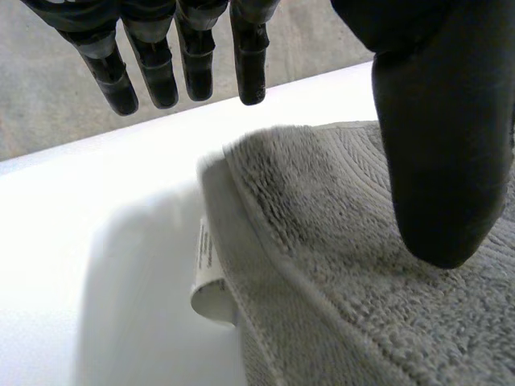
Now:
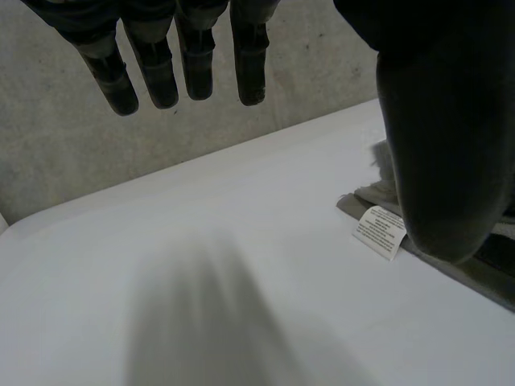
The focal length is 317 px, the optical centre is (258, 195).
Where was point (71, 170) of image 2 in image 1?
[35, 114]
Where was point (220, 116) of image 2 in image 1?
[224, 58]
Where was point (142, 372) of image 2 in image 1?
out of view
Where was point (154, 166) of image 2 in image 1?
[142, 115]
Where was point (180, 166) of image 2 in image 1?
[174, 116]
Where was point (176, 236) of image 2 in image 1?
[180, 190]
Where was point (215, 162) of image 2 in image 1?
[218, 112]
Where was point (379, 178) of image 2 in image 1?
hidden
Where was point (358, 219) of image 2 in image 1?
hidden
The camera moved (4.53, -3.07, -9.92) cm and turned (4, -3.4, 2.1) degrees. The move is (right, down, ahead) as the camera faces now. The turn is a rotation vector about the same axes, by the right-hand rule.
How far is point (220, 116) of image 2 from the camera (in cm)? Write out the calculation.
Match in image 1: (224, 58)
Lens distortion: small
Without the rotation = (224, 58) rotated by (-4, 3.4, -2.1) degrees = (239, 85)
Disparity in y = 85 − 116 = -31 px
Pixels from centre = 85 − 195 = -110 px
Depth = (focal length × move down − pixels from centre × move ahead) ÷ disparity = (317 × (-3.07) − (-110) × (-9.92)) ÷ (-31) = (-973.19 − 1091.2) ÷ (-31) = -2064.39 ÷ (-31) = 66.6 cm
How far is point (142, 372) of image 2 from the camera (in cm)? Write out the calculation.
Match in image 1: out of view, so can't triangulate
Depth ≈ 20.4 cm
